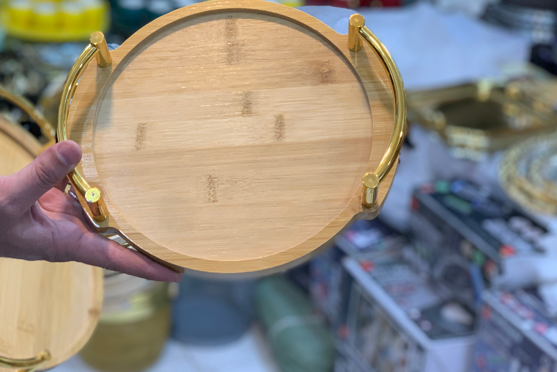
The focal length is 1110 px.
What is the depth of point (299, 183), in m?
0.993
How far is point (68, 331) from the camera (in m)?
1.070
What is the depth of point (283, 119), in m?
1.003
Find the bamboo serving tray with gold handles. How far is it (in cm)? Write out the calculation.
Location: (234, 135)
Opposite edges: (60, 138), (405, 117)
Size in pixels = √((405 - 60)² + (138 - 117)²) = 346 px
True size ≈ 31.0 cm
Depth = focal length × true size / size in pixels = 1110 × 31.0 / 346 = 99.5 cm
